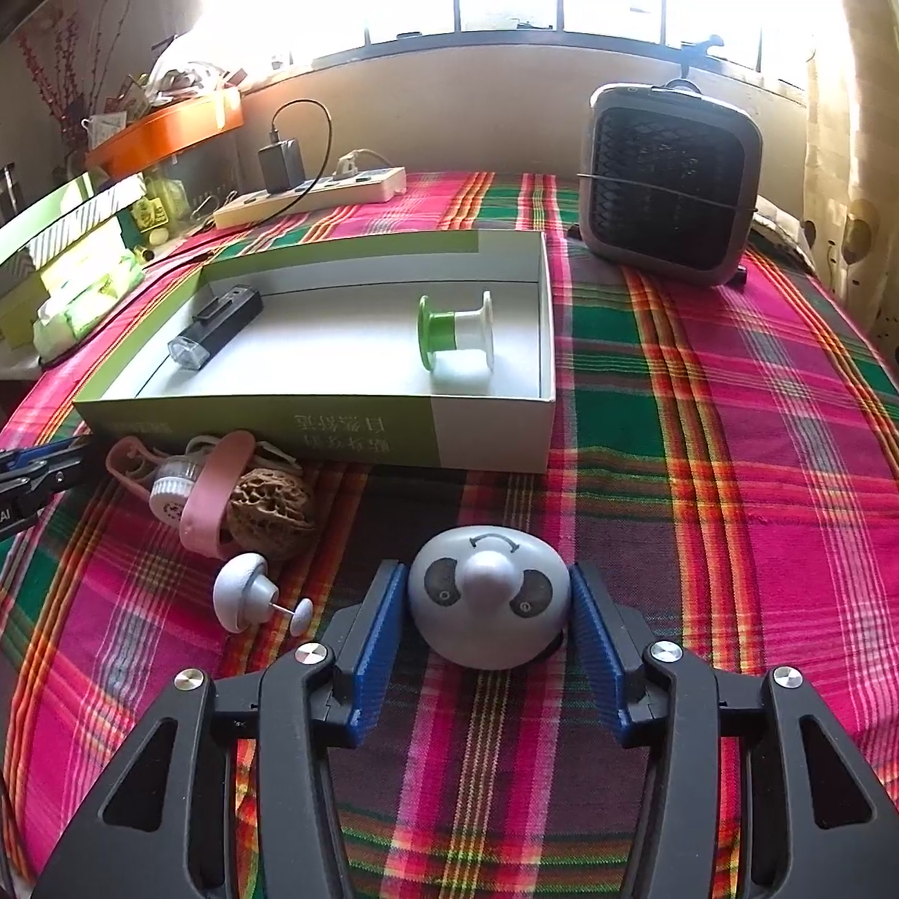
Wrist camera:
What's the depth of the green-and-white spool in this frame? 16.7 centimeters
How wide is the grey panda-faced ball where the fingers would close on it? 4.3 centimeters
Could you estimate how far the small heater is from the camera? 18.7 centimeters
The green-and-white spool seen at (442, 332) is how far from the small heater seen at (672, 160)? 18.3 centimeters
